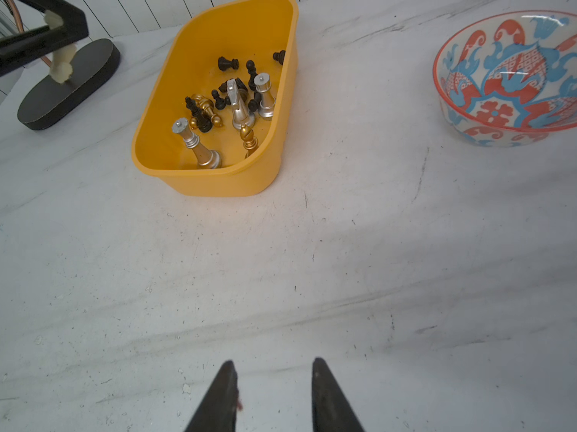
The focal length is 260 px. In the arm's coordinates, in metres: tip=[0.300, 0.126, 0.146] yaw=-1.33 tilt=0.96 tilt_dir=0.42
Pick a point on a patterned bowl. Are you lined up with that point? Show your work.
Patterned bowl: at (532, 72)
Going straight down, the gripper lands at: (312, 372)
Error right in the picture ≈ 0.213 m
Error up in the picture ≈ 0.224 m
Picture right, in the arm's axes = (cos(yaw), sin(yaw)) = (cos(-1.33), sin(-1.33)) = (0.238, -0.971)
Picture up, in the arm's axes = (-sin(yaw), cos(yaw)) = (0.971, 0.238)
Move = error right × picture right + error up × picture up = 0.213 × (0.238, -0.971) + 0.224 × (0.971, 0.238) = (0.268, -0.154) m
Goal = tip + move = (0.300, 0.126) + (0.268, -0.154) = (0.568, -0.028) m
Distance to move = √(0.268² + (-0.154)²) = 0.309 m
Lined up (within 0.02 m)? 0.309 ≥ 0.02, so no
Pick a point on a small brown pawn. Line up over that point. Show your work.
Small brown pawn: at (247, 134)
Going straight down, the gripper lands at: (312, 372)
Error right in the picture ≈ -0.045 m
Error up in the picture ≈ 0.197 m
Picture right, in the arm's axes = (cos(yaw), sin(yaw)) = (cos(-1.33), sin(-1.33)) = (0.238, -0.971)
Picture up, in the arm's axes = (-sin(yaw), cos(yaw)) = (0.971, 0.238)
Move = error right × picture right + error up × picture up = -0.045 × (0.238, -0.971) + 0.197 × (0.971, 0.238) = (0.181, 0.091) m
Goal = tip + move = (0.300, 0.126) + (0.181, 0.091) = (0.481, 0.217) m
Distance to move = √(0.181² + 0.091²) = 0.203 m
Already lined up (within 0.02 m)? 0.203 ≥ 0.02, so no
